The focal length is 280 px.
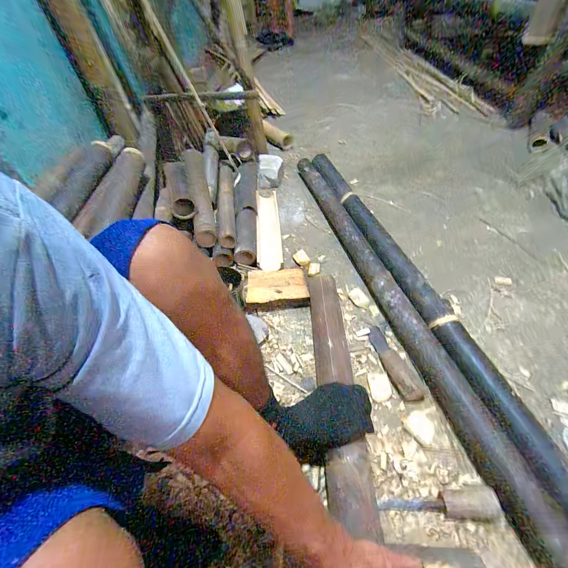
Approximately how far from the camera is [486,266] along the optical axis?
31.21 inches

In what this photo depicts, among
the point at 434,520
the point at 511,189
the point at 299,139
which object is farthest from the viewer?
the point at 299,139

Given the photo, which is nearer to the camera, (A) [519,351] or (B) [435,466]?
(B) [435,466]

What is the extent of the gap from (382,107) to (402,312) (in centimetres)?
109.7

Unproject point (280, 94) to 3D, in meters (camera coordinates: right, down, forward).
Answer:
(-0.019, -0.942, 1.415)

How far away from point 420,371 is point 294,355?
0.278 m

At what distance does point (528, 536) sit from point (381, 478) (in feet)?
0.713

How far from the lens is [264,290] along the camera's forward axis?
751mm

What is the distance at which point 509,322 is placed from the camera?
0.695 metres

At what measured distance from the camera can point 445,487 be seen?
1.624 ft

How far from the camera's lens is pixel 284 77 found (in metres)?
1.300

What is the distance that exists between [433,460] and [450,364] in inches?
7.39

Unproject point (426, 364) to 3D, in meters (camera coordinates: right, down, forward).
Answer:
(0.305, 0.174, 0.607)

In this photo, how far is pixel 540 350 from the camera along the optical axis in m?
0.646

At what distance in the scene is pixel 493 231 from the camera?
883 millimetres

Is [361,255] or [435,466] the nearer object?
[435,466]

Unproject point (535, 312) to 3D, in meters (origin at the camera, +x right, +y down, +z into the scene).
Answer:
(0.624, 0.071, 0.710)

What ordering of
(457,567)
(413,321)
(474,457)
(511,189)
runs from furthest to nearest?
(511,189)
(413,321)
(474,457)
(457,567)

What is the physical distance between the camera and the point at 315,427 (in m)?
0.498

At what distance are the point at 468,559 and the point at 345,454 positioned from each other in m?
0.204

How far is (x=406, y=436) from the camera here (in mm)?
547

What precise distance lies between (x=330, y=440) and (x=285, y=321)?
1.025 ft

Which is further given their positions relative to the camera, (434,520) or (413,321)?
(413,321)
